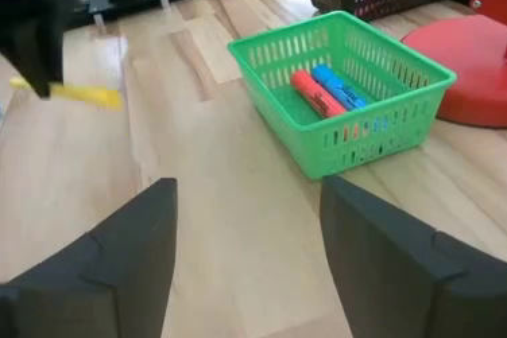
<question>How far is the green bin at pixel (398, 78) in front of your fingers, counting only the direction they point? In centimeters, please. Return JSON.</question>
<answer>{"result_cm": 22.3}</answer>
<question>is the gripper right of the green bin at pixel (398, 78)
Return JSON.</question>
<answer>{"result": false}</answer>
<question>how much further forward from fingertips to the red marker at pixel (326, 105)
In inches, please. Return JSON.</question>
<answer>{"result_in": 9.0}</answer>
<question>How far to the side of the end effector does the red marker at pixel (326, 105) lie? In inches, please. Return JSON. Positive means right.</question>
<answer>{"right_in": 3.2}</answer>
